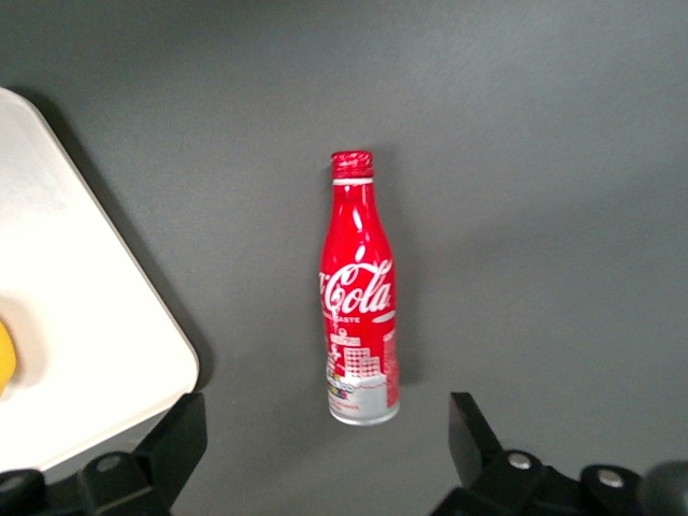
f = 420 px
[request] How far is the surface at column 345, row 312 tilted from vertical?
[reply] 72°
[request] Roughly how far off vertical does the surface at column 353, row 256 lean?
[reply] 74°
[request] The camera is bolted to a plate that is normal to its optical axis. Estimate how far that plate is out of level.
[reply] 11°
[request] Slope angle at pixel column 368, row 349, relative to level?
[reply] 11°
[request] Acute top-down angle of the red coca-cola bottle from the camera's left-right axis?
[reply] 87°
